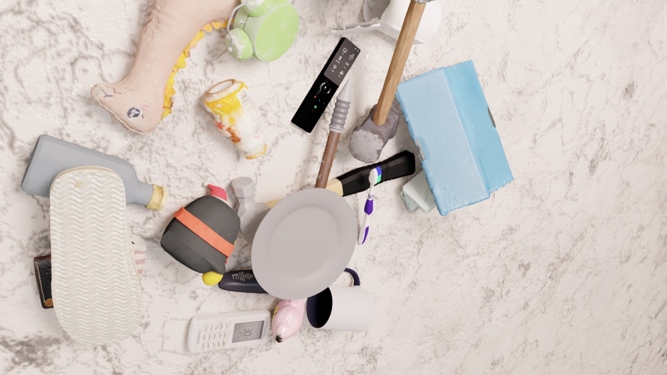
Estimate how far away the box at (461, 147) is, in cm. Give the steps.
Edge pixels: (430, 70), (477, 202)
Physical size ≈ 23.4 cm
Apparent size = √((477 − 430)² + (202 − 70)²) = 140 px
Focal length ≈ 480 px
Distance from the camera = focal length × physical size ÷ apparent size = 480 × 23.4 ÷ 140 = 80.2 cm
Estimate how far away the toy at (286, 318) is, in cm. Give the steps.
Edge pixels: (290, 300), (282, 341)
Physical size ≈ 7.2 cm
Apparent size = √((290 − 282)² + (341 − 300)²) = 42 px
Distance from the camera = focal length × physical size ÷ apparent size = 480 × 7.2 ÷ 42 = 82.3 cm
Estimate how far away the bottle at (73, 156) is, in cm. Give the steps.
Edge pixels: (28, 161), (163, 204)
Physical size ≈ 17.9 cm
Apparent size = √((163 − 28)² + (204 − 161)²) = 142 px
Distance from the camera = focal length × physical size ÷ apparent size = 480 × 17.9 ÷ 142 = 60.5 cm
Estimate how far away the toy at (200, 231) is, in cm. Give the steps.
Edge pixels: (223, 188), (187, 267)
Physical size ≈ 12.2 cm
Apparent size = √((223 − 187)² + (267 − 188)²) = 87 px
Distance from the camera = focal length × physical size ÷ apparent size = 480 × 12.2 ÷ 87 = 67.3 cm
